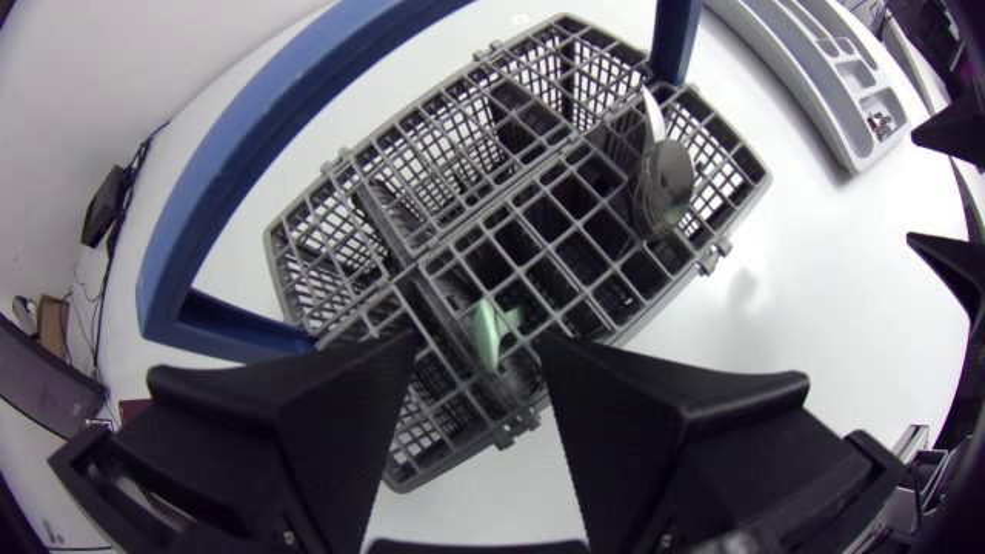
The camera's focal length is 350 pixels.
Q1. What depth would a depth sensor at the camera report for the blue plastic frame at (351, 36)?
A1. ~0.046 m.

